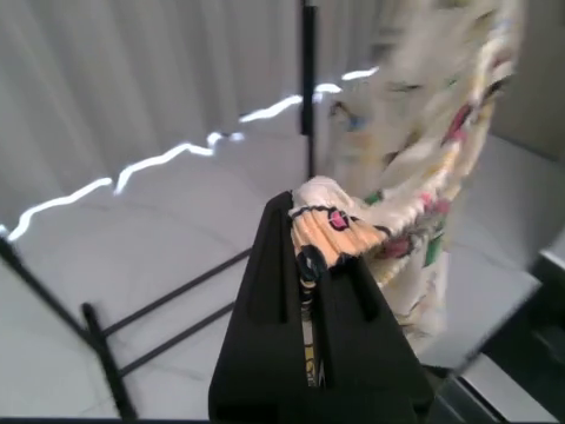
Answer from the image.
Report the depth value at the surface at [85, 370].
A. 197.7 centimeters B. 102.6 centimeters C. 381.2 centimeters
Answer: B
Would the surface at [19, 391] be more than 67 centimeters from the camera in this shot?
A. Yes B. No
Answer: A
If I'm looking through this camera, how far away is the surface at [207, 74]?
A. 153.9 centimeters B. 90.3 centimeters
Answer: A
Estimate how far from the lens the surface at [159, 379] is.
A. 44.3 centimeters B. 100.4 centimeters C. 66.7 centimeters D. 151.2 centimeters
Answer: B
need distance the surface at [163, 87] to the surface at [19, 391]
A. 112.1 centimeters B. 54.6 centimeters
Answer: A
Estimate the distance from the camera to the surface at [111, 24].
A. 221.1 centimeters B. 393.7 centimeters C. 69.8 centimeters D. 124.2 centimeters
Answer: D
Estimate depth: the surface at [163, 87].
A. 78.0 centimeters B. 149.2 centimeters
Answer: B
Is it more than 90 centimeters from the camera to the surface at [519, 403]?
A. No B. Yes
Answer: A
